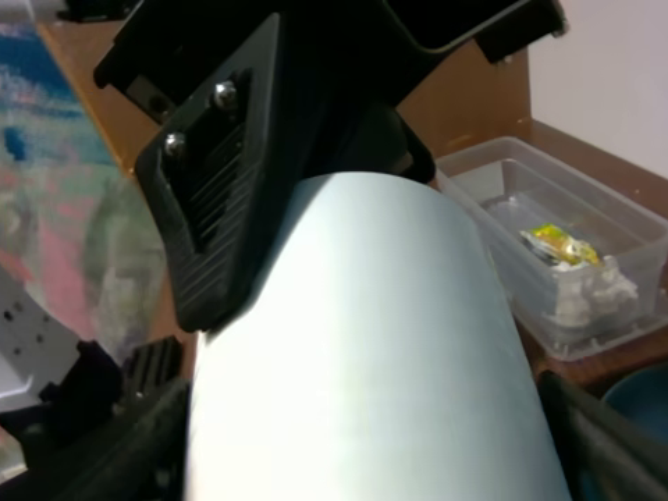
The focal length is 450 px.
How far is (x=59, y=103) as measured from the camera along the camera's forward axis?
0.83 meters

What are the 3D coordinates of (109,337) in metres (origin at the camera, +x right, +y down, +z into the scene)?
(-0.500, 0.194, 1.032)

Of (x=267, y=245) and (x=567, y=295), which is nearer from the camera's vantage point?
(x=267, y=245)

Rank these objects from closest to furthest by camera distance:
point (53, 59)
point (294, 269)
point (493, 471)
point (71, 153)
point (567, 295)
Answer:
point (493, 471) → point (294, 269) → point (567, 295) → point (53, 59) → point (71, 153)

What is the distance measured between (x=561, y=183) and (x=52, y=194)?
0.90 m

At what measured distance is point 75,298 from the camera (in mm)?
981

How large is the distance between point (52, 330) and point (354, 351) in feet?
1.30

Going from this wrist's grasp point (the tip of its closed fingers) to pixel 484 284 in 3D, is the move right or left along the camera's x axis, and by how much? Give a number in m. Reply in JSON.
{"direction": "right", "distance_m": 0.026}

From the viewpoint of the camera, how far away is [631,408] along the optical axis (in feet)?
1.10

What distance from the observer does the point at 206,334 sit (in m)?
0.09

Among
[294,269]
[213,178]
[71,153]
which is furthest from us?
[71,153]

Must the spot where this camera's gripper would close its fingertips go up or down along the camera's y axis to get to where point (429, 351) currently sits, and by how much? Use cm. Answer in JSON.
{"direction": "up", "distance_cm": 1.9}

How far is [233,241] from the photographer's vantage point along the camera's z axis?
0.09 meters

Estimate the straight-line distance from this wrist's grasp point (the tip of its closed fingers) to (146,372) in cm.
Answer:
55.3

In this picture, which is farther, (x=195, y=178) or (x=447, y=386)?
(x=195, y=178)

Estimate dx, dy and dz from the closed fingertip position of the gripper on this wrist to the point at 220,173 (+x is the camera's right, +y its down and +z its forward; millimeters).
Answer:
(-32, -53, 17)

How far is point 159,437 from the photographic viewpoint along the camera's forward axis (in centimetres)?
8.5

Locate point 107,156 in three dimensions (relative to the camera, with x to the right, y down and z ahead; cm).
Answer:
(-43.2, -18.0, 88.3)

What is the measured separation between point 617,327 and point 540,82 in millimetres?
606

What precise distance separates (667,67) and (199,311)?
2.352ft

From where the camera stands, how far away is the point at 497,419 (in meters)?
0.07

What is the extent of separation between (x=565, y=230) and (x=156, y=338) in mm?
590

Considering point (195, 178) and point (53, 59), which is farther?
point (53, 59)

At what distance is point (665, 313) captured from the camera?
0.43 metres

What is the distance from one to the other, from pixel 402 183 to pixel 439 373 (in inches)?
1.81

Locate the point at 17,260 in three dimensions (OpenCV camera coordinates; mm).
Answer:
(-627, 21, 922)

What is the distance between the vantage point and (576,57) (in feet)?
2.42
